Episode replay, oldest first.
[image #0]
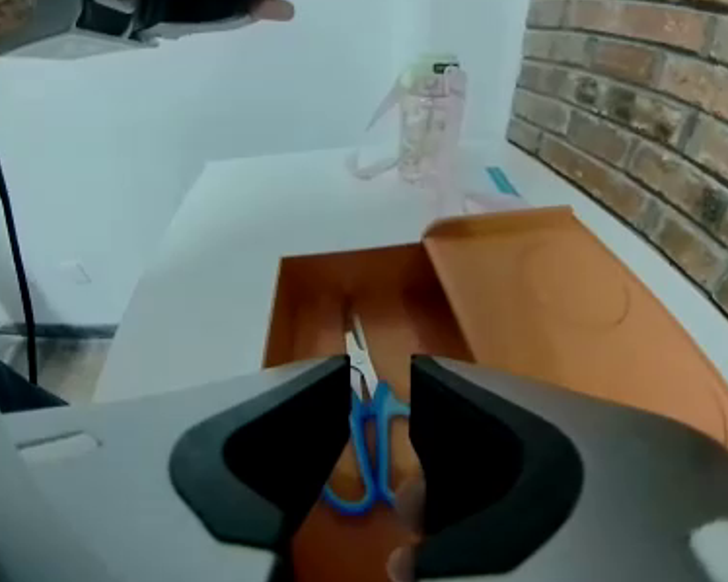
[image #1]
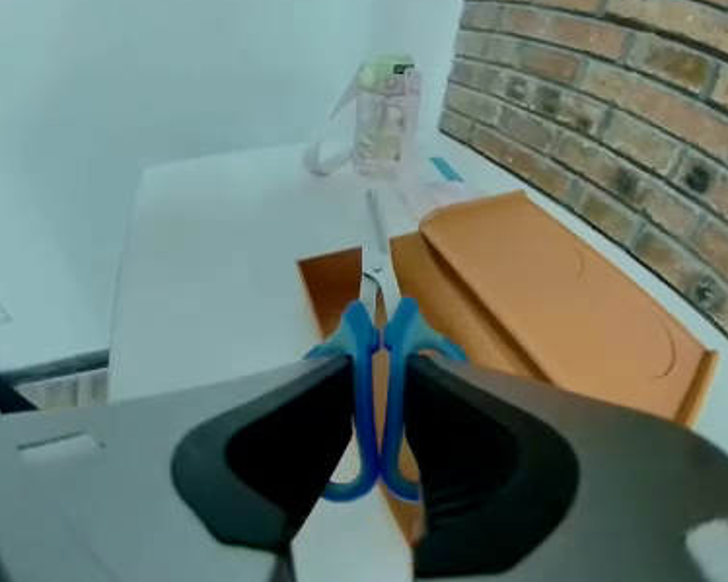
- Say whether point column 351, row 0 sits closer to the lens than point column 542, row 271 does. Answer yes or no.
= no
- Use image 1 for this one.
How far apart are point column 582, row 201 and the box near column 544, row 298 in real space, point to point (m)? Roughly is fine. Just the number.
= 0.31
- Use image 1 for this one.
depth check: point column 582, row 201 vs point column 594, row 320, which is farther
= point column 582, row 201
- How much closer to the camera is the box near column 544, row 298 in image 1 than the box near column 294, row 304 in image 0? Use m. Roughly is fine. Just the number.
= 0.04
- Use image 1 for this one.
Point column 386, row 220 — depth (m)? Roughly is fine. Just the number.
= 0.36
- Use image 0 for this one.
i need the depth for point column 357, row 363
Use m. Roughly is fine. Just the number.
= 0.23
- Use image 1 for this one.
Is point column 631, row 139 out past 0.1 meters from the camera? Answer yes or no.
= yes
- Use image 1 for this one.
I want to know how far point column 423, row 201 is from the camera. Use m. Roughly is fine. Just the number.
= 0.37
